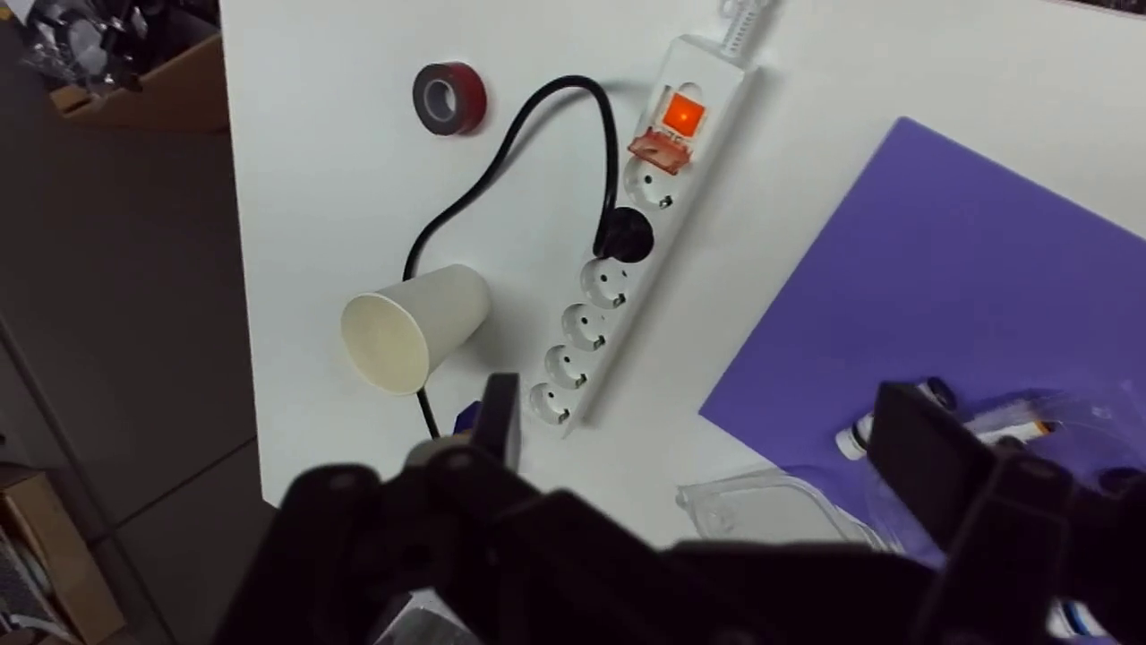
Carrying the white cylinder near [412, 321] to the small bottle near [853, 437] means a horizontal move to the right in the frame.
The small bottle is the target; the vertical direction the power strip needs to travel in the image is down.
Left/right direction to push the power strip to the white cylinder: left.
Vertical direction in the photo, the small bottle to the white cylinder: up.
